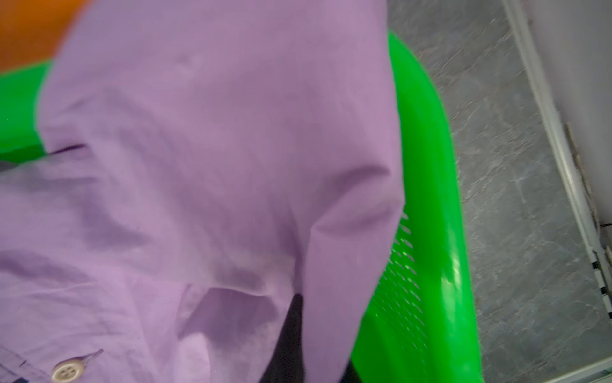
**Question:** Work out how far the green basket at (437,205) is from the surface at (543,258). I need it in cm.
**Answer:** 22.9

**Question:** Which sits in front relative to the camera, the surface at (98,359) or the surface at (518,346)?
**Answer:** surface at (98,359)

**Question:** camera to the green basket at (437,205) distance pls
I need it in cm.
**Answer:** 8.7

